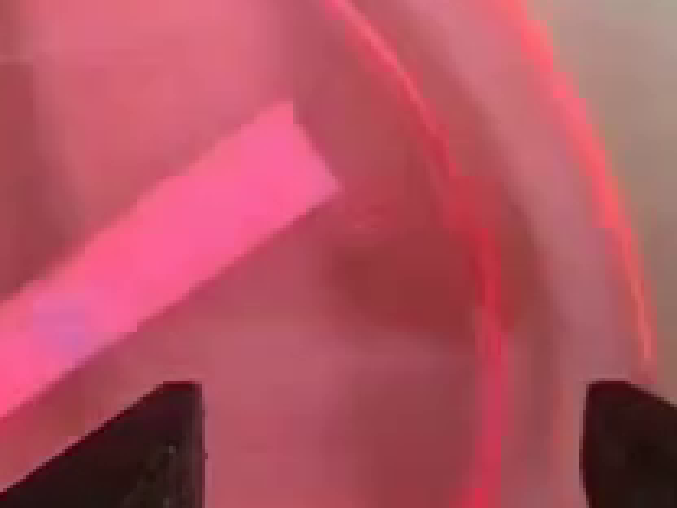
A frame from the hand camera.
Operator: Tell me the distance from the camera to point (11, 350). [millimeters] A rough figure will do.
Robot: 165
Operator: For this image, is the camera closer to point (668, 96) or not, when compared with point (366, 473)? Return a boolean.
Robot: True
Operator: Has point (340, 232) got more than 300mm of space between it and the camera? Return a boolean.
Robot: False
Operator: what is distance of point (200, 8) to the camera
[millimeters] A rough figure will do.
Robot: 132
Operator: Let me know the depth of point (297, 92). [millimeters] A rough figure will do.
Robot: 129
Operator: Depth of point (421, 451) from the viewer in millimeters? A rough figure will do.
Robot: 134
